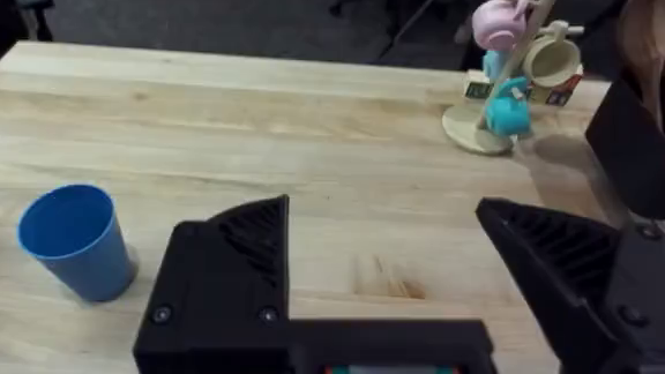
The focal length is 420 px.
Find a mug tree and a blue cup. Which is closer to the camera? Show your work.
Mug tree: pixel (509, 74), depth: about 51.0 cm
Blue cup: pixel (73, 241), depth: about 40.8 cm
Depths: 40.8 < 51.0
Closer: blue cup
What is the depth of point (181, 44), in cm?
207.0
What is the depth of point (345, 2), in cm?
238.0
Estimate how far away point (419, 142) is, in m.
0.552
